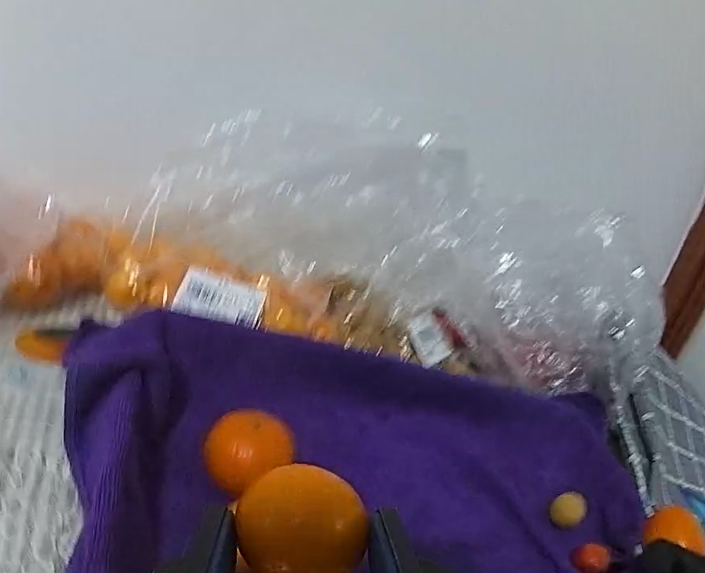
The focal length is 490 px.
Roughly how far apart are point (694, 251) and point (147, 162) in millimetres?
715

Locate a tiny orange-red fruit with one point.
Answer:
(590, 557)

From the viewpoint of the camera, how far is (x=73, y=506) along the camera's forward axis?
16.3cm

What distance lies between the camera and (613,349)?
0.392m

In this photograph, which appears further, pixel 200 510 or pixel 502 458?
pixel 502 458

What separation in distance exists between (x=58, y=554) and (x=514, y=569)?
223 millimetres

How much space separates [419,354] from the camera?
34.9 centimetres

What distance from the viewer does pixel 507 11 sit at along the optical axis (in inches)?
16.24

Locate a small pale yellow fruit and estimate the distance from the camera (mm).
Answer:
(568, 509), 262 mm

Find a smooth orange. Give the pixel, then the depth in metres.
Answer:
(302, 538), 0.103 metres

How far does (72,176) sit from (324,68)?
22.1 centimetres

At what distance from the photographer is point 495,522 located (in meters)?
0.249

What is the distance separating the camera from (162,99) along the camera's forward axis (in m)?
0.351

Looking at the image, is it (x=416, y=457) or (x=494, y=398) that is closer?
(x=416, y=457)

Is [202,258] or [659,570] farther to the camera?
[202,258]

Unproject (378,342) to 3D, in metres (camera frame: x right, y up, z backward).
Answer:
(0.018, -0.040, -0.347)

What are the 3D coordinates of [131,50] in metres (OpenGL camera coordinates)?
(-0.162, 0.194, -0.327)

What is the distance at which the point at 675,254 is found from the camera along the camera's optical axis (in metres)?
0.639

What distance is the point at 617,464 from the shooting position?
1.019ft

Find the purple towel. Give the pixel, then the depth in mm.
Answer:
(430, 425), 310 mm

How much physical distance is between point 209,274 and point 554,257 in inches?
10.73
